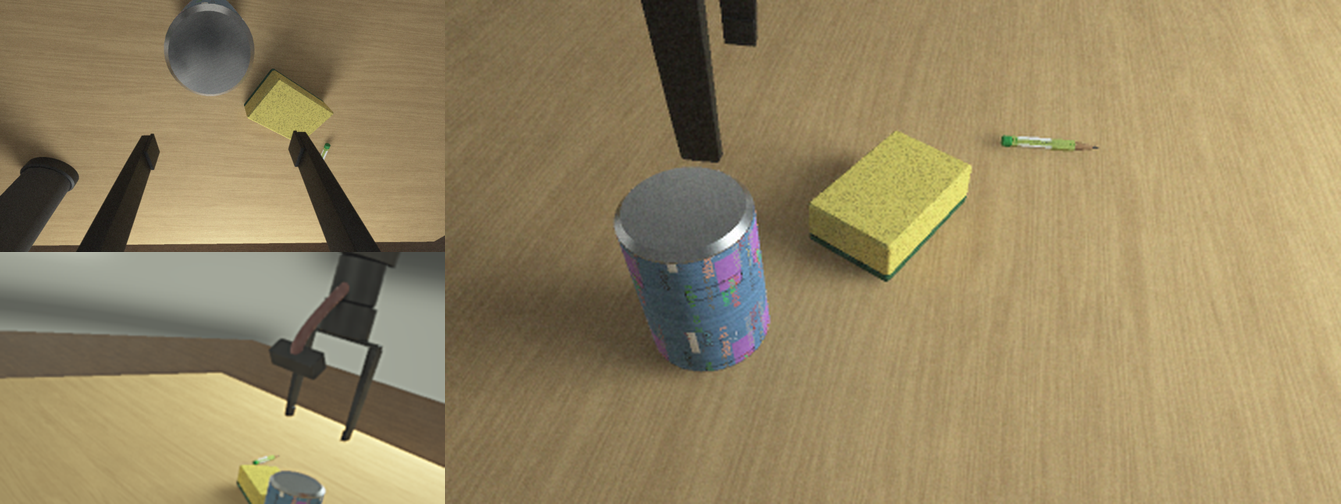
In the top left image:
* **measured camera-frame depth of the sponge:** 28 cm
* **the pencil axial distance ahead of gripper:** 17 cm
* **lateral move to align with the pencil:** 20 cm right
